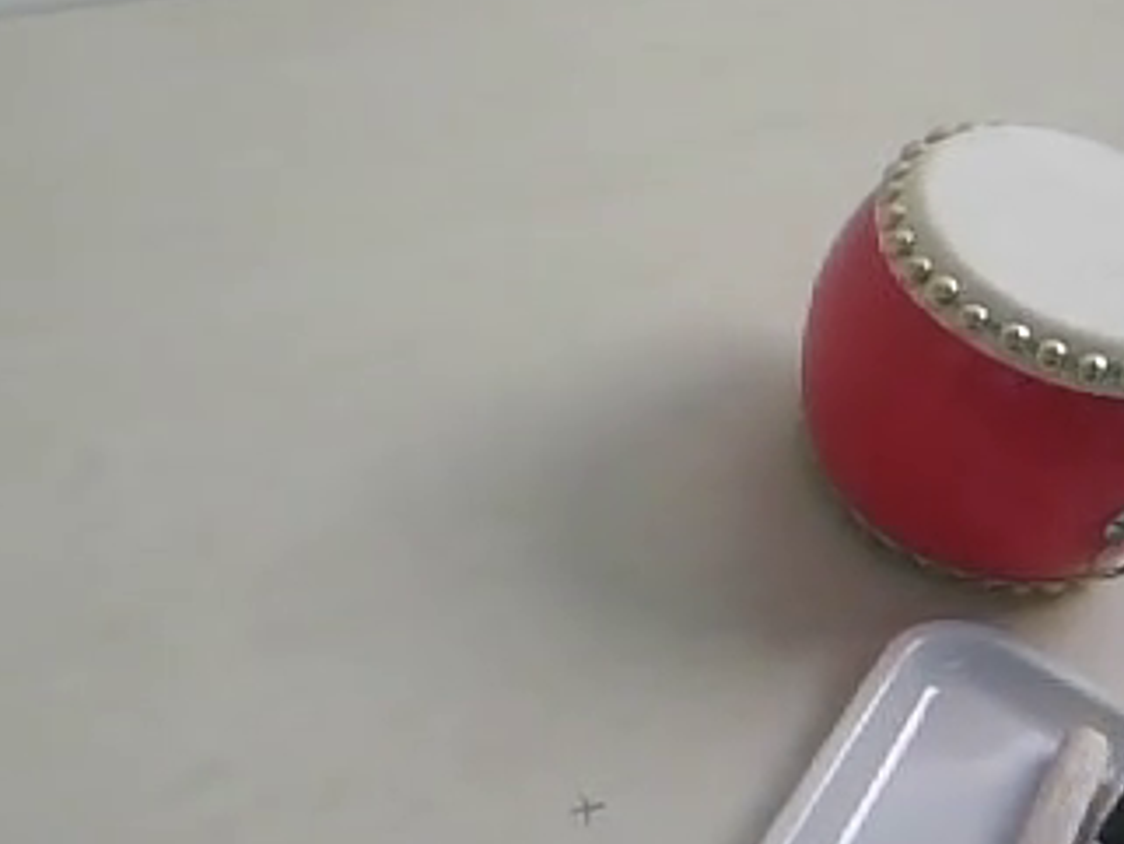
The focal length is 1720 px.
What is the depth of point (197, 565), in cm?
47.9
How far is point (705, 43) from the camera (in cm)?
72.6
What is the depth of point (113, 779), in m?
0.43
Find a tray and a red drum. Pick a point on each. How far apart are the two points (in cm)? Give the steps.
Tray: pixel (901, 821), depth ≈ 47.9 cm
Red drum: pixel (1031, 327), depth ≈ 47.4 cm
Difference across the image ≈ 14.1 cm
Depth difference = 47.9 - 47.4 = 0.5 cm
Straight-line distance = √(difference across the image² + depth difference²) = √(14.1² + 0.5²) = 14.1 cm
